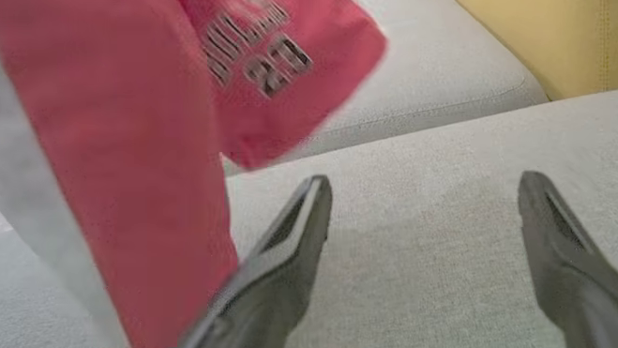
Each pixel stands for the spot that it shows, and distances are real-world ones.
From the spot at pixel (x=505, y=79) to the spot at pixel (x=444, y=191) it is 35 cm.
Of the two, the spot at pixel (x=563, y=310) and the spot at pixel (x=306, y=223), the farther is the spot at pixel (x=306, y=223).
The depth of the spot at pixel (x=505, y=79) is 59 cm.
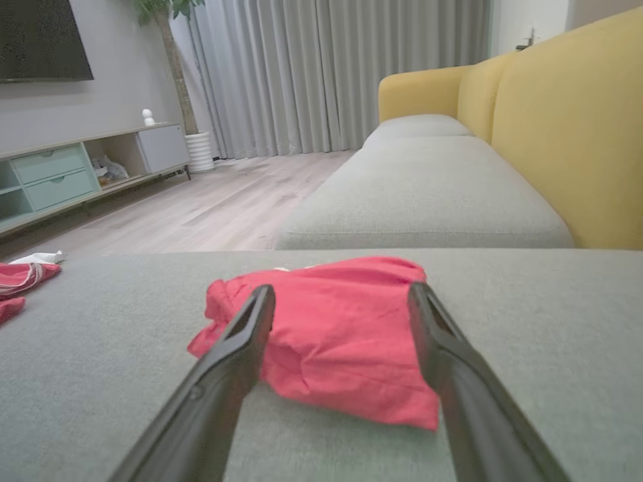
From the spot at pixel (x=96, y=128) to the spot at pixel (x=602, y=43) it is 304 cm.
Of the two, the spot at pixel (x=602, y=43) and the spot at pixel (x=276, y=25), the farther is the spot at pixel (x=276, y=25).
The depth of the spot at pixel (x=462, y=148) is 112 cm.
